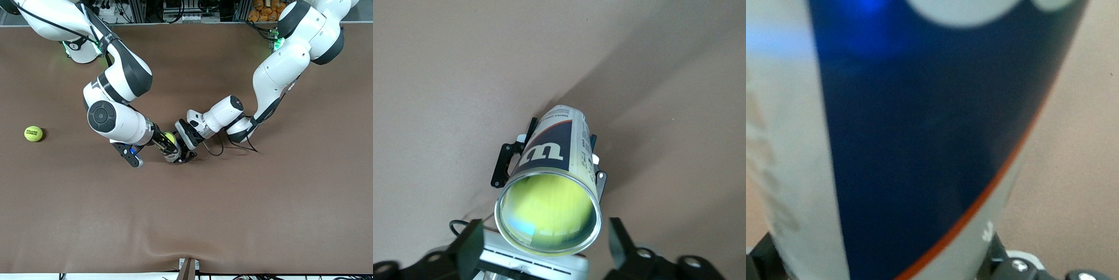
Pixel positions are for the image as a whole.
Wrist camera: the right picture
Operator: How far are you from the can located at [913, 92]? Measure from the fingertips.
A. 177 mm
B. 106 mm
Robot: B
